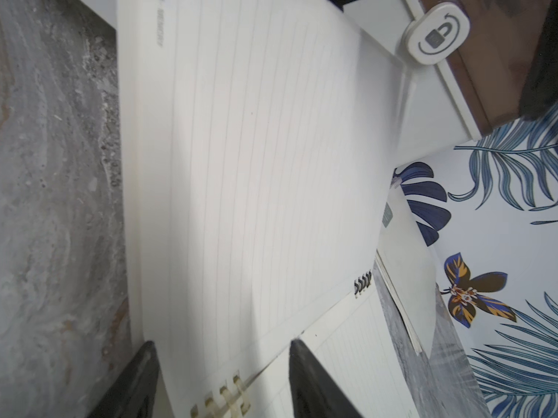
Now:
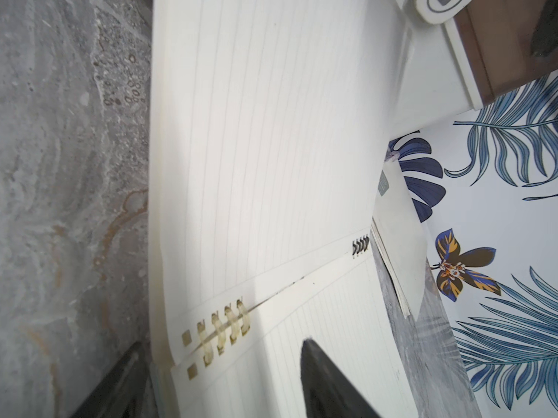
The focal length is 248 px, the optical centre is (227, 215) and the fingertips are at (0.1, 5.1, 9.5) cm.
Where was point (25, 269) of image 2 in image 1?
[36, 371]
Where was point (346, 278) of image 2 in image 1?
[349, 321]
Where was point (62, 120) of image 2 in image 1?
[72, 210]
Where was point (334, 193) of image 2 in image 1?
[336, 243]
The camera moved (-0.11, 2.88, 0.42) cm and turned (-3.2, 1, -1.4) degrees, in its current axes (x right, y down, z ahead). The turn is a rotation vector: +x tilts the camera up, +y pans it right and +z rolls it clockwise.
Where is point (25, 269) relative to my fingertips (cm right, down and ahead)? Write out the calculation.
In image 1: (36, 371)
Lens distortion: small
With the camera's turn undone = (36, 371) rotated by (3.2, -1, 1.4) degrees = (32, 350)
Parallax in y = 350 - 269 = 81 px
Pixels from centre = 350 - 215 = 135 px
Depth = (focal length · move down - pixels from centre · move ahead) / parallax = (248 · 2.88 - 135 · 0.42) / 81 = (714.24 - 56.7) / 81 = 657.54 / 81 = 8.1 cm
Right of the camera ≈ -6.6 cm
Down from the camera ≈ 1.6 cm
From the fingertips = (right, down, depth) - fingertips = (-6.6, 1.6, 8.1) - (0.1, 5.1, 9.5) = (-6.7, -3.5, -1.4) cm
Would the fingertips close on that exact spot? no
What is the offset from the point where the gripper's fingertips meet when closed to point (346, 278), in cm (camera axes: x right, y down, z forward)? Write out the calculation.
In image 1: (349, 321)
Lens distortion: small, but non-square pixels can throw off triangulation
Estimated depth ≈ 23.0 cm
Right of the camera ≈ 11.0 cm
Down from the camera ≈ 5.5 cm
From the fingertips = (right, down, depth) - fingertips = (11.0, 5.5, 23.0) - (0.1, 5.1, 9.5) = (10.9, 0.4, 13.5) cm
Would the fingertips close on that exact spot? no
